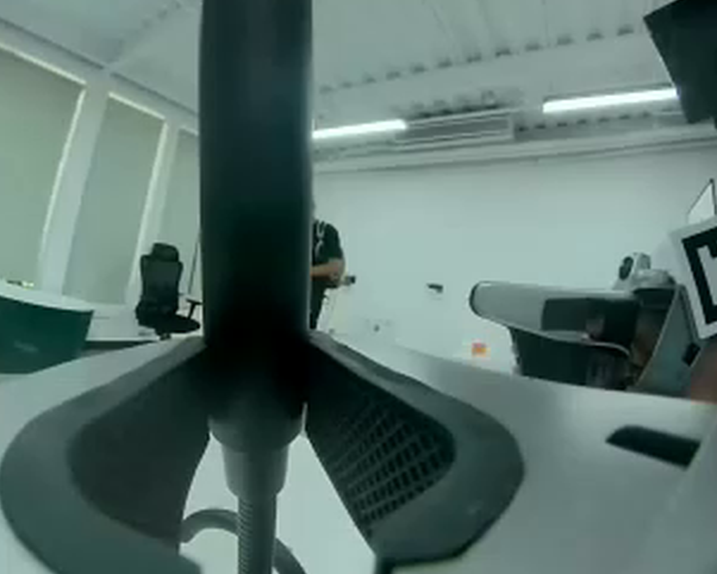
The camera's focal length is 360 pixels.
distance camera to the spot at pixel 94,163:
9.0 ft
depth at the spot at pixel 89,186:
9.1 ft
the spot at pixel 103,270 distance to camera:
10.3 ft
straight-line distance the spot at pixel 94,163 to the spot at pixel 17,156:
2.5 ft
measured depth of the spot at pixel 91,67:
7.8 ft
more remote of the spot at pixel 482,94 and the spot at pixel 17,156:
The spot at pixel 482,94
the spot at pixel 446,89 z distance from camera:
9.8 ft
